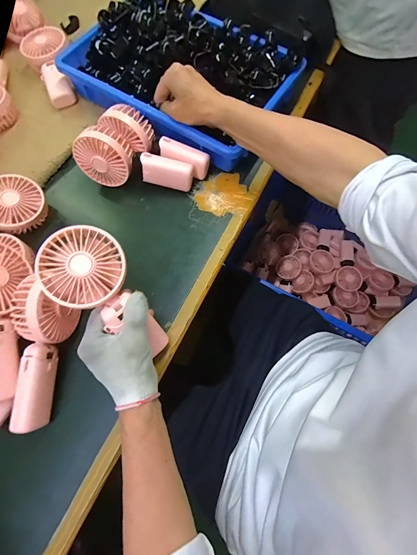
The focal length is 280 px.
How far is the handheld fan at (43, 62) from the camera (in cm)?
51.9
